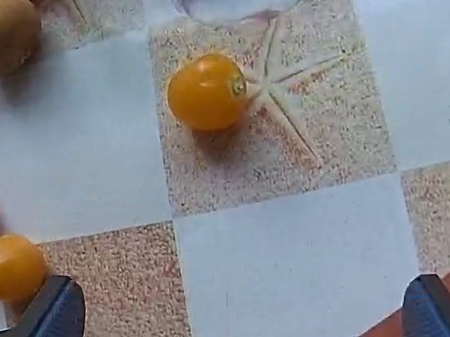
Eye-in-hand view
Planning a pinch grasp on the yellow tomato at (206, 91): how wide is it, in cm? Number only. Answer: 2.2
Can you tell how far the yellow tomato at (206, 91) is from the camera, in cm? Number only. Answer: 13.2
